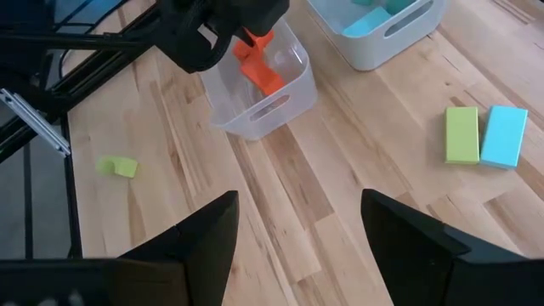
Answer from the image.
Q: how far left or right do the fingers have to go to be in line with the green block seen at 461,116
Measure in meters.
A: Right by 0.187 meters
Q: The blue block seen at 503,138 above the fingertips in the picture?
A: Yes
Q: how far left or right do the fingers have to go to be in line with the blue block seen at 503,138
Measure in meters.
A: Right by 0.215 meters
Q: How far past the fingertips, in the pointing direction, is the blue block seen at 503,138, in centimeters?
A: 16.6 centimeters
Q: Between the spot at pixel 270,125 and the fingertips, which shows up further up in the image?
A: The spot at pixel 270,125
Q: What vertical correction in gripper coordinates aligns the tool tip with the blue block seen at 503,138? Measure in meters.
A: Down by 0.026 meters
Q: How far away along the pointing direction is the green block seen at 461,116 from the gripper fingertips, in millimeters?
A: 194 millimeters
